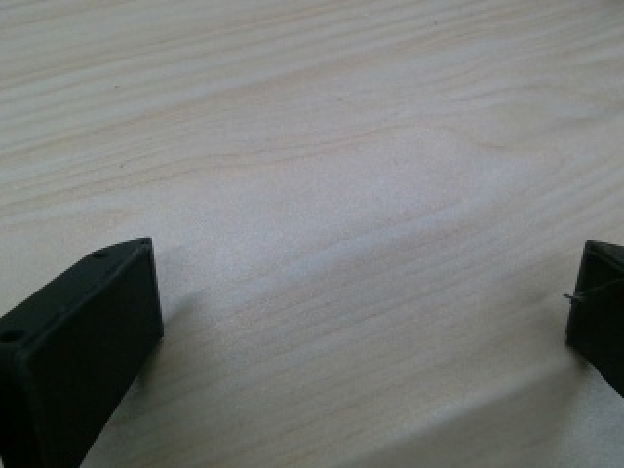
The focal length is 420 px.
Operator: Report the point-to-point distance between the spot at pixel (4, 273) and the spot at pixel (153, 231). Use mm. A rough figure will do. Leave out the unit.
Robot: 39
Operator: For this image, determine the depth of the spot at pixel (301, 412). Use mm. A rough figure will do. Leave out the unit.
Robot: 94
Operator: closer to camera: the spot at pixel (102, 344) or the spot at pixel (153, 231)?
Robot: spot at pixel (102, 344)
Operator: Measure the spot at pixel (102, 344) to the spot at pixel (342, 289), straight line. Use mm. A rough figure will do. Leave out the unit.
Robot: 55
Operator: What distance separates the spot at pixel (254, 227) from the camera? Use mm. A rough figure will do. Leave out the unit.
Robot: 114
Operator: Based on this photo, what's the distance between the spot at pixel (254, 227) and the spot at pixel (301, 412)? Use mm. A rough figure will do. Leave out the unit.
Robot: 48
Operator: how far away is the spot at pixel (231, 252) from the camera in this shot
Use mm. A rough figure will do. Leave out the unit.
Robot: 112
